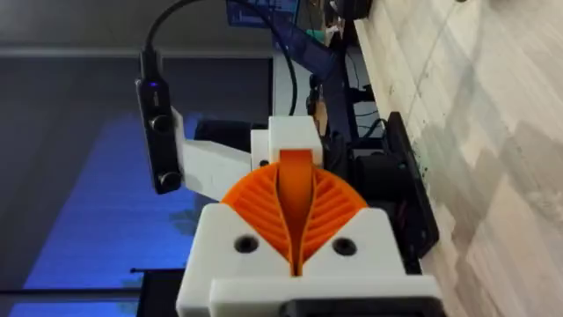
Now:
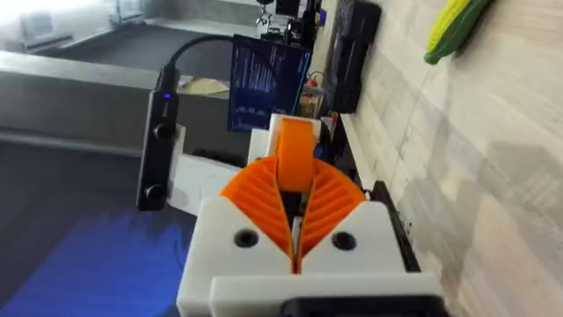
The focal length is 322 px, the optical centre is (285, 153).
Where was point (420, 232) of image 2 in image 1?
[436, 182]
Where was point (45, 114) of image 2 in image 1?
[34, 26]
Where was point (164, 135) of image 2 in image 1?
[162, 128]
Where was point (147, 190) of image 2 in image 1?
[161, 178]
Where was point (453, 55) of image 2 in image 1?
out of view
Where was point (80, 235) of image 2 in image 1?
[112, 145]
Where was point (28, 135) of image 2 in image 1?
[27, 51]
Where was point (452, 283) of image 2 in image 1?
[463, 242]
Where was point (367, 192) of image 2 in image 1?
[381, 120]
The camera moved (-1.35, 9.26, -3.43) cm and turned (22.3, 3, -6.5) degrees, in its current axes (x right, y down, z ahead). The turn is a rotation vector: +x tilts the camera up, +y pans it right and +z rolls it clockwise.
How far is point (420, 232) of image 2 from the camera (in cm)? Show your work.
Same point in image 1: (436, 182)
Lens distortion: small
Without the rotation = (436, 182) rotated by (-22.3, -3, 6.5) degrees = (422, 336)
Disparity in y = 336 − 232 = 104 px
Pixels from centre = 336 − 153 = 183 px
Depth = (focal length × move down − pixels from centre × move ahead) / disparity = (322 × 9.26 − 183 × (-3.43)) / 104 = (2981.72 − (-627.69)) / 104 = 3609.41 / 104 = 34.7 cm
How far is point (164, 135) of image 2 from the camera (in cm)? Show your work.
Same point in image 1: (162, 128)
Lens distortion: small
Without the rotation = (162, 128) rotated by (-22.3, -3, 6.5) degrees = (133, 241)
Disparity in y = 241 − 135 = 106 px
Pixels from centre = 241 − 153 = 88 px
Depth = (focal length × move down − pixels from centre × move ahead) / disparity = (322 × 9.26 − 88 × (-3.43)) / 106 = (2981.72 − (-301.84)) / 106 = 3283.56 / 106 = 31.0 cm
